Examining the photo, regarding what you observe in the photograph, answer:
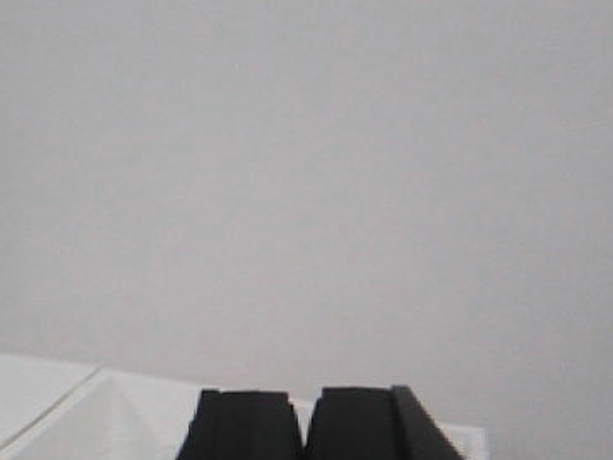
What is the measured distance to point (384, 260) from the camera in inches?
27.16

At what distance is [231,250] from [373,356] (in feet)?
0.498

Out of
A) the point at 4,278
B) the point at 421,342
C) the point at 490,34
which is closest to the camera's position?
the point at 490,34

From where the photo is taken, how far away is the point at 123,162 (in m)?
0.719

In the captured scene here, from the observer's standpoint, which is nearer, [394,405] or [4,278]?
[394,405]

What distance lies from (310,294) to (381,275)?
0.207 feet

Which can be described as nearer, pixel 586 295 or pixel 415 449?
pixel 415 449

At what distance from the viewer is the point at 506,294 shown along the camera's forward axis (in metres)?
0.675

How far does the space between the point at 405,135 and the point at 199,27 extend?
0.193 m

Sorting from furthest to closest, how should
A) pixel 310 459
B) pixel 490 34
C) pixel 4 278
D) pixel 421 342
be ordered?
pixel 4 278
pixel 421 342
pixel 490 34
pixel 310 459

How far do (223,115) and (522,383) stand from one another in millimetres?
334

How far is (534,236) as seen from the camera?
66.3 cm

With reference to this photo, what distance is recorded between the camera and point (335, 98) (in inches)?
26.60

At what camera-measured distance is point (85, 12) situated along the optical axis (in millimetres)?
703

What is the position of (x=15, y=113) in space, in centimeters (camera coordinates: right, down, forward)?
(-25.6, -10.3, 73.0)

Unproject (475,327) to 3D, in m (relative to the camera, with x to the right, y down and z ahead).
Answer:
(0.139, 0.081, 0.685)

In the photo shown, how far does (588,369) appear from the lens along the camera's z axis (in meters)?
0.672

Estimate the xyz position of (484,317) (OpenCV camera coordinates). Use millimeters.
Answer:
(146, 72, 682)

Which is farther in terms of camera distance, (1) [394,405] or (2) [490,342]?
(2) [490,342]

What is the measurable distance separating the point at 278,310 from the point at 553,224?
0.783 ft

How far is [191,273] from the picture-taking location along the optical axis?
2.380 feet

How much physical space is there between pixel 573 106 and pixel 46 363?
0.481 meters

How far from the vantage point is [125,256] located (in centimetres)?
73.5
